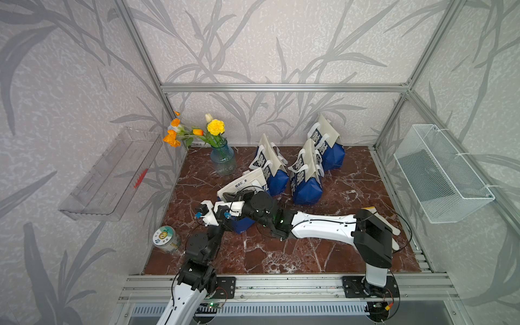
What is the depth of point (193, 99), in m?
1.028
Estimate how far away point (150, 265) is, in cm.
81.5
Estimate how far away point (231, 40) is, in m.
0.823
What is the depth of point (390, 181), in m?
1.122
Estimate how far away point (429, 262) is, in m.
0.853
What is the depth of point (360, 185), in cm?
105.1
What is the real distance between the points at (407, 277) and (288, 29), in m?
1.093
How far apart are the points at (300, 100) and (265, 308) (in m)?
0.926
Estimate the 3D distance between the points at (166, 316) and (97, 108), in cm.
66.1
